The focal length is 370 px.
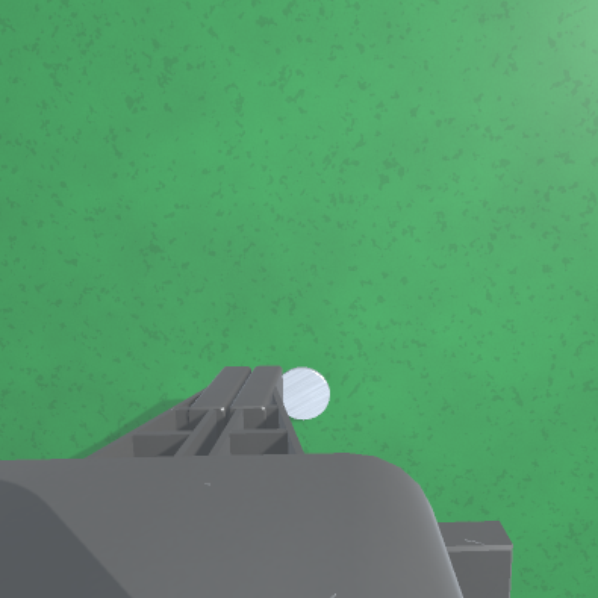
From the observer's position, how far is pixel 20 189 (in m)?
0.166

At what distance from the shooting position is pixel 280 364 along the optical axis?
163mm

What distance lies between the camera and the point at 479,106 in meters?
0.127

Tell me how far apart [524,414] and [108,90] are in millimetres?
216

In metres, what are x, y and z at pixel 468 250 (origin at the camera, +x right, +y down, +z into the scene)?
(0.069, -0.019, 0.139)

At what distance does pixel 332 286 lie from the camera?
0.152 m

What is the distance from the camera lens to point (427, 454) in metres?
0.161

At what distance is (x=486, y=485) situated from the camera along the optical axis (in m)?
0.159

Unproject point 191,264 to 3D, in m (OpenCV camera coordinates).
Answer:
(-0.043, -0.015, 0.160)

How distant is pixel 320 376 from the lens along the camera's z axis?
159 millimetres

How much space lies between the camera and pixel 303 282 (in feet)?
0.504
